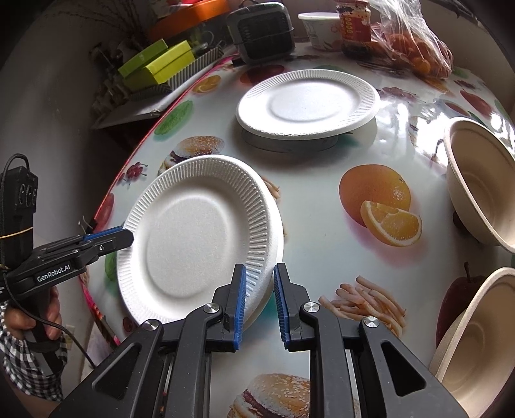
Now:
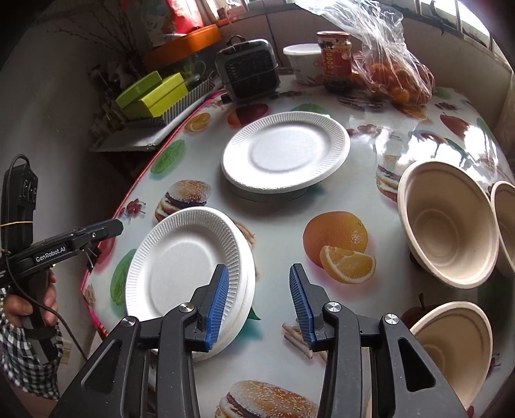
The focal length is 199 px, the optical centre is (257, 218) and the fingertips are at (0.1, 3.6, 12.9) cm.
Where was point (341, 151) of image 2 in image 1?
[371, 103]
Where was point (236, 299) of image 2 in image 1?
[264, 268]
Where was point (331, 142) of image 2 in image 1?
[359, 96]
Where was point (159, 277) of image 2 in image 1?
[158, 243]
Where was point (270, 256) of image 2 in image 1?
[300, 212]
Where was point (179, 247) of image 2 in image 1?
[184, 203]
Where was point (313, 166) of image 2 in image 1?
[343, 116]
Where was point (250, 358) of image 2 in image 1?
[277, 343]
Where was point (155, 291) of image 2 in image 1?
[153, 260]
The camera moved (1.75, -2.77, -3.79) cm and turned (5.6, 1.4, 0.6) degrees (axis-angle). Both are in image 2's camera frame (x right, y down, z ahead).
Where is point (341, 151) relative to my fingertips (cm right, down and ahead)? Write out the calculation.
Same point in image 1: (371, 103)
Lens distortion: too large to triangulate
Depth by eye ≈ 21.2 cm
Right of the camera ≈ 10.0 cm
Down from the camera ≈ -8.1 cm
Offset = (right, down, depth) − fingertips = (10.0, -8.1, 21.2) − (0.1, 3.6, 12.9) = (9.9, -11.7, 8.3) cm
Would closing now pinch that exact spot? no
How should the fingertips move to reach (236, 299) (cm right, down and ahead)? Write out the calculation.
Same point in image 1: (264, 268)
Lens distortion: small
Without the rotation = (264, 268) rotated by (-5.6, -1.4, -0.6) degrees = (260, 289)
Disparity in x = 260 − 236 = 24 px
Pixels from centre = 260 − 257 = 3 px
Depth = (focal length × move right − pixels from centre × move ahead) ÷ disparity = (199 × 1.75 − 3 × (-3.79)) ÷ 24 = (348.25 − (-11.37)) ÷ 24 = 359.62 ÷ 24 = 15.0 cm
Right of the camera ≈ -1.7 cm
Down from the camera ≈ 6.5 cm
Offset = (right, down, depth) − fingertips = (-1.7, 6.5, 15.0) − (0.1, 3.6, 12.9) = (-1.8, 2.9, 2.1) cm
Would closing now pinch that exact spot? no
